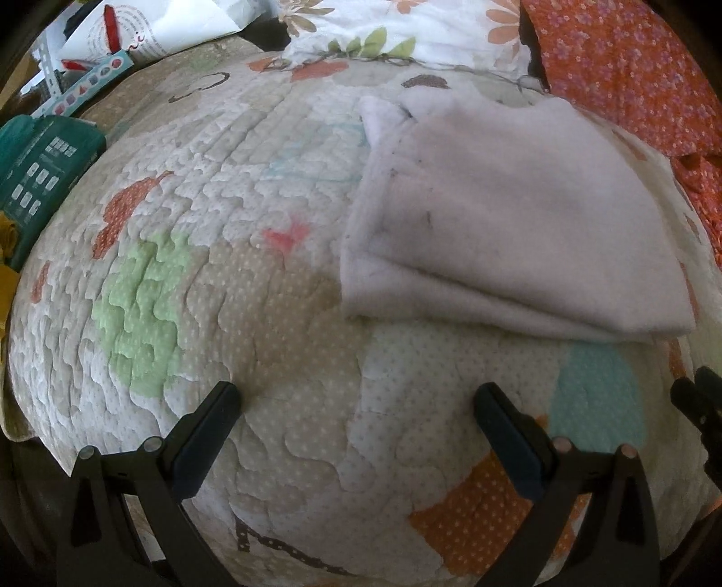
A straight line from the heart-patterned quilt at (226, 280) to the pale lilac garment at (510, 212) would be 13.8 cm long.
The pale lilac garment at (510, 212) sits 10.4 cm from the camera.
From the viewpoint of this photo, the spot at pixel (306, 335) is 11.6 cm away.
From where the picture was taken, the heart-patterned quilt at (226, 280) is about 12.8 cm away.
